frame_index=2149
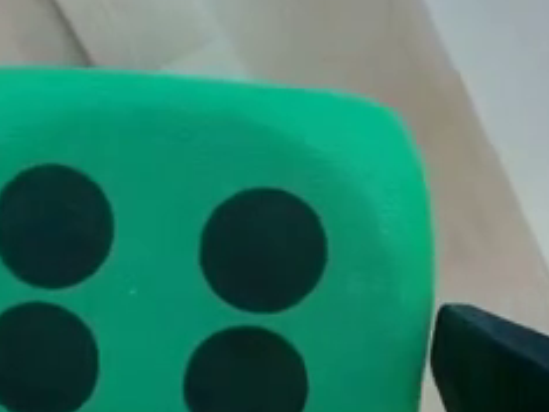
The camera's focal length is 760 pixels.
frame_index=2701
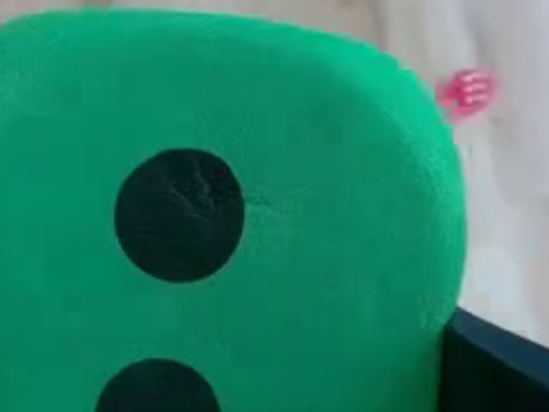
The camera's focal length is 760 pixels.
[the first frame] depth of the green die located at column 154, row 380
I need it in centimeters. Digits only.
10.2
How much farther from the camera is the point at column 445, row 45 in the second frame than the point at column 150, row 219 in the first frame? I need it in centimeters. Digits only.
21.7
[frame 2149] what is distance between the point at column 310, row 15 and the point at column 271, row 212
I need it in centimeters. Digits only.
9.2
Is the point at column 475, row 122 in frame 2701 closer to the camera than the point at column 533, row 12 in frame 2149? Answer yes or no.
No
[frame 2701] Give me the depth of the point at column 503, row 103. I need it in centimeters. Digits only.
31.8
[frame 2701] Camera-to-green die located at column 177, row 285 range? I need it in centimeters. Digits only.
9.8
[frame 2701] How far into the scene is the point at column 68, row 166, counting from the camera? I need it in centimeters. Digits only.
9.5
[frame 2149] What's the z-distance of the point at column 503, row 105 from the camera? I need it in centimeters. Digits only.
19.3
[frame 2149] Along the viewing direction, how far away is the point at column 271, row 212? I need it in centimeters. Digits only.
10.3
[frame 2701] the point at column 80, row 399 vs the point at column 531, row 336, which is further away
point at column 531, row 336
